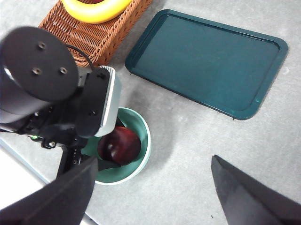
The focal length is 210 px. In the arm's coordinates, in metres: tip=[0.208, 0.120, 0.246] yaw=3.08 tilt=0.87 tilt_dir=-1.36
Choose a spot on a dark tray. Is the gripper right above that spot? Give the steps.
Dark tray: pixel (207, 61)
Spot straight below the gripper: (199, 195)
Offset right in the image ≈ 0.035 m
Offset up in the image ≈ 0.228 m
Image right, in the arm's axes = (cos(yaw), sin(yaw)) = (cos(3.08), sin(3.08)) = (-0.998, 0.062)
Image up, in the arm's axes = (-sin(yaw), cos(yaw)) = (-0.062, -0.998)
Move = offset right · image right + offset up · image up = 0.035 · (-0.998, 0.062) + 0.228 · (-0.062, -0.998) = (-0.049, -0.225) m
New position = tip + move = (0.208, 0.120) + (-0.049, -0.225) = (0.159, -0.105) m
Distance to move = √((-0.049)² + (-0.225)²) = 0.230 m
Lined up (within 0.02 m)? 0.230 ≥ 0.02, so no
